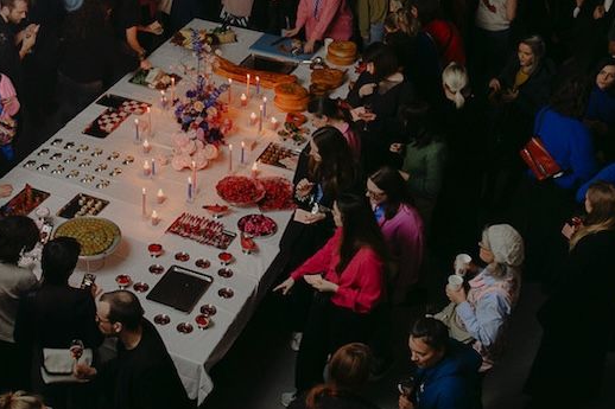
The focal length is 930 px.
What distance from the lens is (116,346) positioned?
464cm

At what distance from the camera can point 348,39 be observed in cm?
835

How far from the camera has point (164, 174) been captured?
6.42 metres

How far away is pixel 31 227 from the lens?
470 centimetres

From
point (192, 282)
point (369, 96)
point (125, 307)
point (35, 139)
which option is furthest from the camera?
point (35, 139)

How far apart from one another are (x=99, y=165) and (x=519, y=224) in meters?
3.33

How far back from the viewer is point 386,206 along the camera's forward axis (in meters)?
5.58

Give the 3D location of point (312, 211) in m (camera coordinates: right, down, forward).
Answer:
(0.02, 0.04, 5.80)

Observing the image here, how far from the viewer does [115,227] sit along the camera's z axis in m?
5.69

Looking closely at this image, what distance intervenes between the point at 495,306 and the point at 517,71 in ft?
9.04

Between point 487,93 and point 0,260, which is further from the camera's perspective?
point 487,93

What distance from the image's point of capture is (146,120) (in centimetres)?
685

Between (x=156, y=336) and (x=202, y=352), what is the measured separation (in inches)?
28.7

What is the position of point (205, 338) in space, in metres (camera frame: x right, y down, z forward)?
(-0.57, 0.74, 5.22)

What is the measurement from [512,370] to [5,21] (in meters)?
4.63

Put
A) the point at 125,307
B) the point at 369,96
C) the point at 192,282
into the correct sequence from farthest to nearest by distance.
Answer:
the point at 369,96 → the point at 192,282 → the point at 125,307

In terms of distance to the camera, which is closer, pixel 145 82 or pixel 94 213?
pixel 94 213

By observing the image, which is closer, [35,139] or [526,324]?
[526,324]

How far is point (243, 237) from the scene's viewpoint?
233 inches

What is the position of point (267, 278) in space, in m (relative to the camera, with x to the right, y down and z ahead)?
(-0.26, 0.45, 5.82)

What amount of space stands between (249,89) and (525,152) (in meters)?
2.23

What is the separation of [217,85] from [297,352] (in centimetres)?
242

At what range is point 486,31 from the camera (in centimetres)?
877
